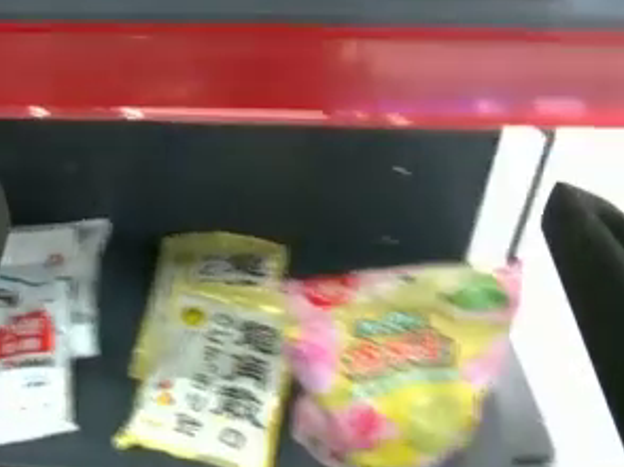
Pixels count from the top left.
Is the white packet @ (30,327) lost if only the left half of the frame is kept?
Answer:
No
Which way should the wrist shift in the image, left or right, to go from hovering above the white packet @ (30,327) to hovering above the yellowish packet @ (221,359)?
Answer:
Right
